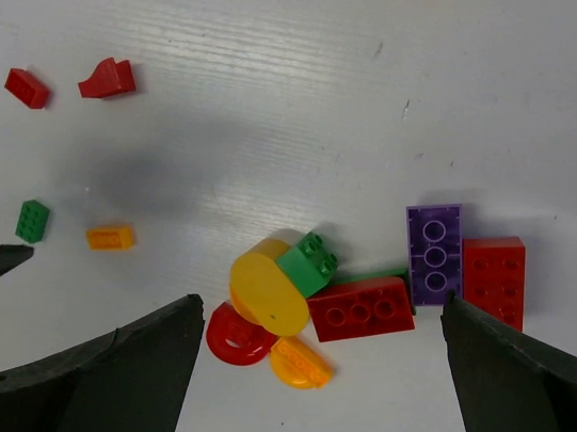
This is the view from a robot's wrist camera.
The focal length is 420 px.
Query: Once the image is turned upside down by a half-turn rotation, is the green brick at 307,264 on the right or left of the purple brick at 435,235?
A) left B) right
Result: B
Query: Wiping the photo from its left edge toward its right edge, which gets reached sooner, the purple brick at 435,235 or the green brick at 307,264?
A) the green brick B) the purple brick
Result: A
